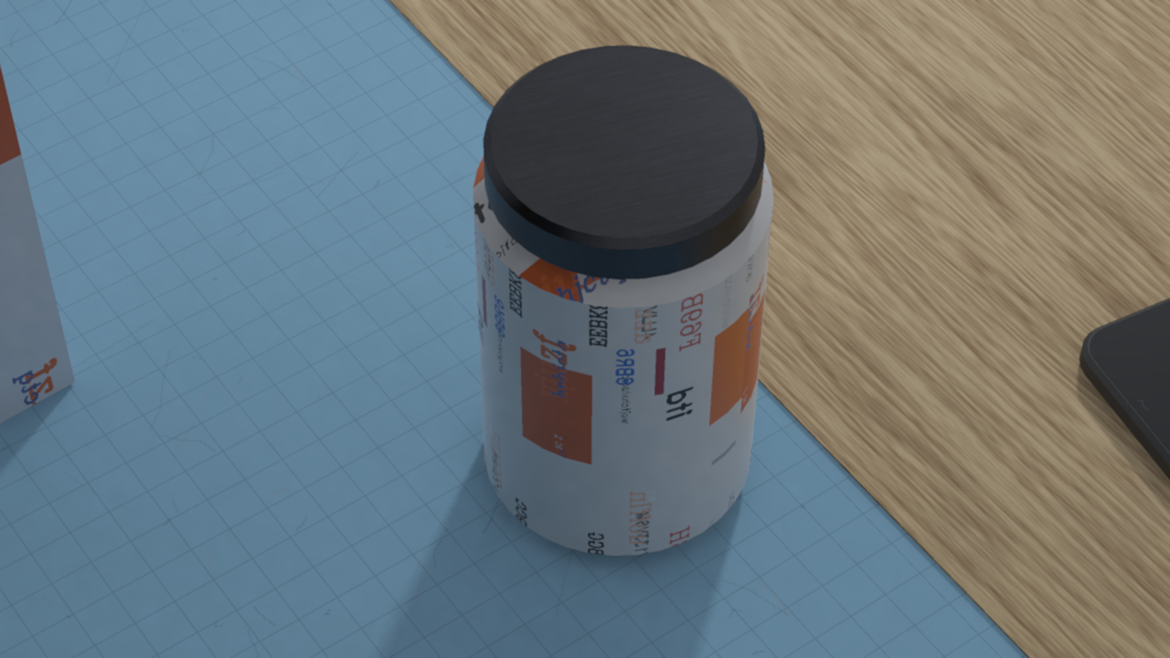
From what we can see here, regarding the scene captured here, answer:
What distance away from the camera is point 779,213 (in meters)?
0.805

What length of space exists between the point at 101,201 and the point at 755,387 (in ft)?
0.751

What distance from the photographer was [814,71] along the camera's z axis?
84.5 cm

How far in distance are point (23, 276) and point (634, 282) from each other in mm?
187

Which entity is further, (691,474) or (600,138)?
(691,474)

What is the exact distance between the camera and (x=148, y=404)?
757mm

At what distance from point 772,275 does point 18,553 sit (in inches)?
9.34

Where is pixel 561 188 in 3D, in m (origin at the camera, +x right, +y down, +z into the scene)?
(-0.006, -0.034, 0.633)

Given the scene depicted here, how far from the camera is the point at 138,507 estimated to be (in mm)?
734

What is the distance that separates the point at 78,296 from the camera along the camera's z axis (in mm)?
784

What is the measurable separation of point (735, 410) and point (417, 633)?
0.106 meters

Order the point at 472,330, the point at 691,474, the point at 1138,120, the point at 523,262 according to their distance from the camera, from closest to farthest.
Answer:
the point at 523,262
the point at 691,474
the point at 472,330
the point at 1138,120

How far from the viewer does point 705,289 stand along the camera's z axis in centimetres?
63.9

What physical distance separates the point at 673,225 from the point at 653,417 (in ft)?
0.214

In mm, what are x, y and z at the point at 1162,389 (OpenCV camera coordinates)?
(166, 18, 750)

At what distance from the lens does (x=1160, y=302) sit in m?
0.772

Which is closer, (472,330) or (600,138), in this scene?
(600,138)

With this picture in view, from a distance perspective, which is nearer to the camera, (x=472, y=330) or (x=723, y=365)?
(x=723, y=365)

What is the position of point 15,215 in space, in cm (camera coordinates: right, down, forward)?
(-15.3, -3.1, 70.1)

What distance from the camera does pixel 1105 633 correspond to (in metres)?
0.706

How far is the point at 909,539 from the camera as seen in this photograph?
28.64 inches

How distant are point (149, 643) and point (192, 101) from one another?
0.676 feet

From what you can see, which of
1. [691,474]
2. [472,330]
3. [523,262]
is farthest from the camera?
[472,330]
